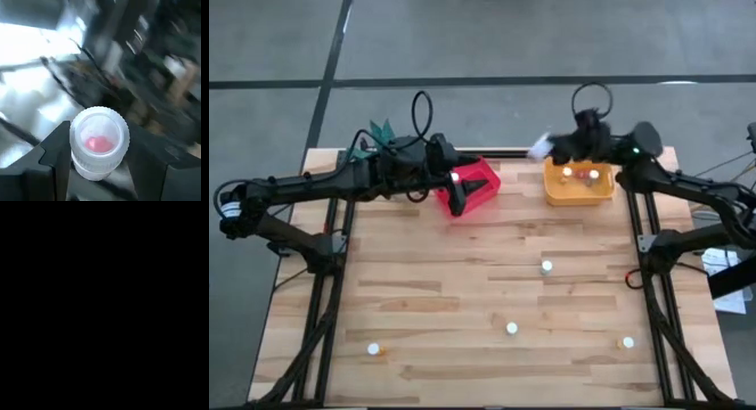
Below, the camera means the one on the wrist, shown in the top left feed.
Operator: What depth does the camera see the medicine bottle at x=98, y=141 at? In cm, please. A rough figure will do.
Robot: It's 9 centimeters away.
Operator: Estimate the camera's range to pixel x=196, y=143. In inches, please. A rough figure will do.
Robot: Its depth is about 25 inches.
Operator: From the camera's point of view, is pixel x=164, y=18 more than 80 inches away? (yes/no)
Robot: yes
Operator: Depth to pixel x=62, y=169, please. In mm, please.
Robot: It's about 74 millimeters away.
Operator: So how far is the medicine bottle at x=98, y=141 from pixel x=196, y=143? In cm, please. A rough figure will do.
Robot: Around 65 centimeters.
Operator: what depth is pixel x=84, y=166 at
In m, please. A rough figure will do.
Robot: About 0.10 meters.
